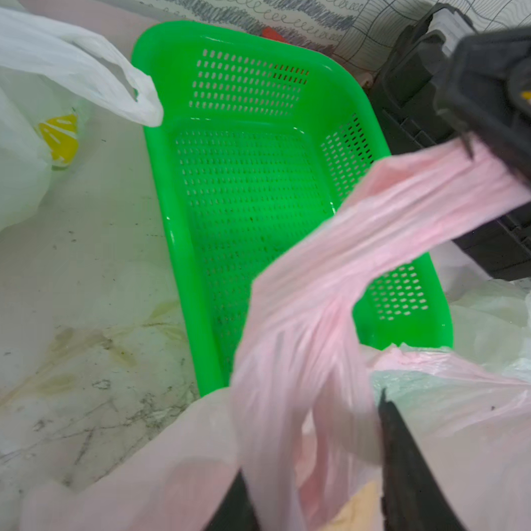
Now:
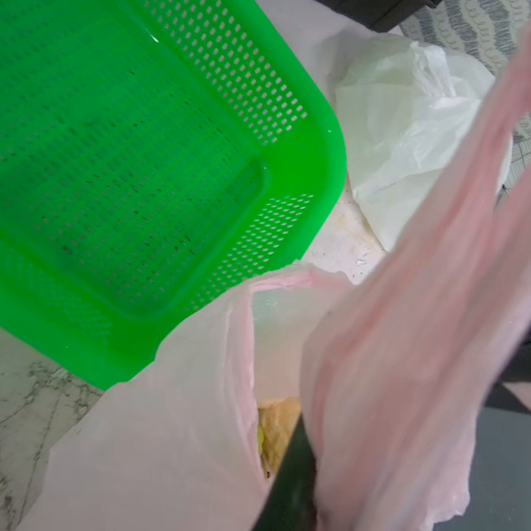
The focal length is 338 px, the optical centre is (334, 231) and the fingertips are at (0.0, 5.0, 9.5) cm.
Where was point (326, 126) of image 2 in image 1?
[441, 320]
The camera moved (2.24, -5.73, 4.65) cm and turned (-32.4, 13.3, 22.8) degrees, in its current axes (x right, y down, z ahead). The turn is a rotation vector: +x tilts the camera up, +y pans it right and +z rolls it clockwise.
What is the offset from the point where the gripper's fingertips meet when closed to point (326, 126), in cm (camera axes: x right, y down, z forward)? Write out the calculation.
In image 1: (441, 320)
Lens distortion: small, but non-square pixels can throw off triangulation
Depth by eye ~ 31.8 cm
Right of the camera ~ -0.8 cm
Down from the camera ~ -9.3 cm
Offset = (right, down, depth) - fingertips = (-0.8, -9.3, 31.8) - (0.0, 5.0, 9.5) = (-0.8, -14.3, 22.3) cm
Is that point where the fingertips would close? no
